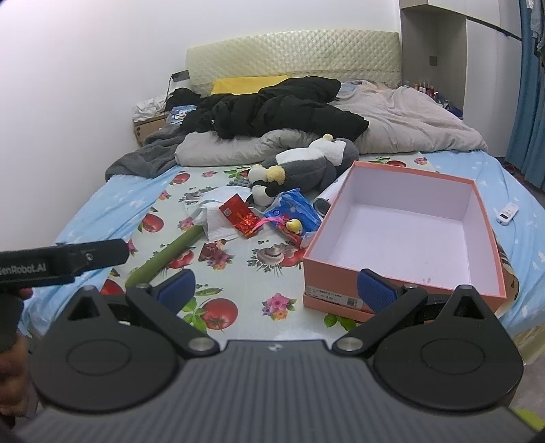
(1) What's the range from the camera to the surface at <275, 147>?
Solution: 0.85 m, roughly.
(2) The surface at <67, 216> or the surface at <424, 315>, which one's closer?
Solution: The closer one is the surface at <424, 315>.
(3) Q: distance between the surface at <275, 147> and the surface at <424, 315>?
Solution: Somewhere around 0.82 m.
